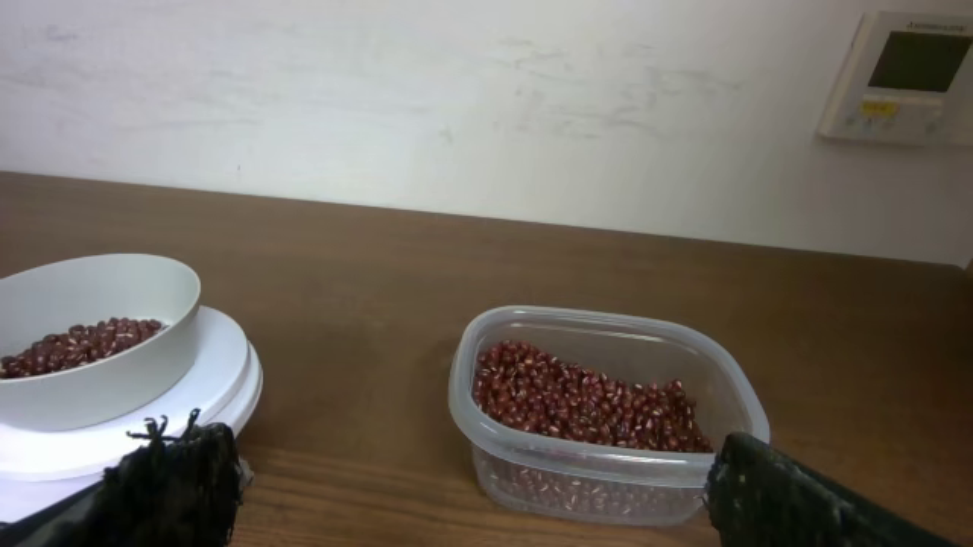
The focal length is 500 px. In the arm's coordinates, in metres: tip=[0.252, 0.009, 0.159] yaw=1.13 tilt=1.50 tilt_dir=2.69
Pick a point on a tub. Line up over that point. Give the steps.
Tub: at (610, 455)
Spot straight below the gripper: below the image
Gap right in the image ~ 0.063 m
Gap up in the image ~ 0.087 m
Image right, in the arm's axes = (cos(yaw), sin(yaw)) = (cos(1.13), sin(1.13)) = (0.427, 0.904)
Image up, in the arm's axes = (-sin(yaw), cos(yaw)) = (-0.904, 0.427)
Move = gap right * image right + gap up * image up = 0.063 * (0.427, 0.904) + 0.087 * (-0.904, 0.427) = (-0.052, 0.094) m
New position = tip + move = (0.252, 0.009) + (-0.052, 0.094) = (0.200, 0.103) m
Length of the move = sqrt((-0.052)**2 + 0.094**2) = 0.107 m
Lined up to begin with (within 0.02 m)? 0.107 >= 0.02, so no
